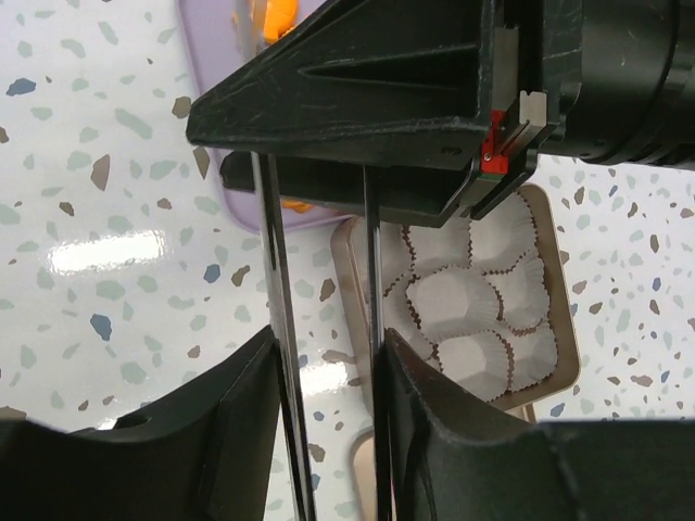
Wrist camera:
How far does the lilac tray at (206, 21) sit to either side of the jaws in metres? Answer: 0.110 metres left, approximately.
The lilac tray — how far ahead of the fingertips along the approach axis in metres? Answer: About 0.294 metres.
